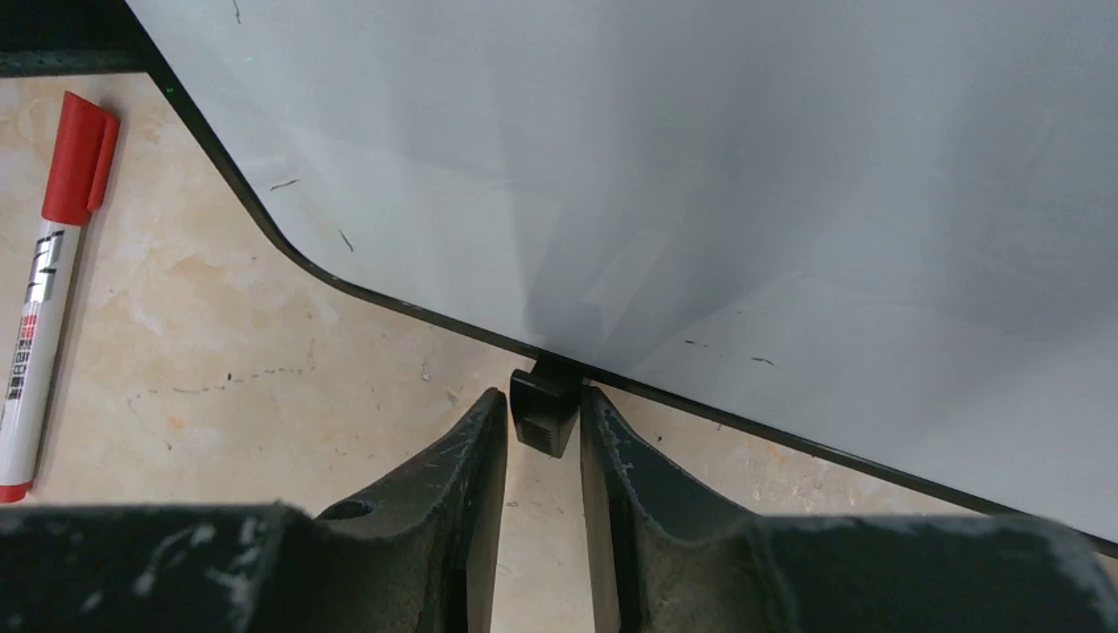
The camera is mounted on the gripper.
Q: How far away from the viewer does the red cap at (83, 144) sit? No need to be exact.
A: The camera is 7 inches from the red cap at (83, 144).
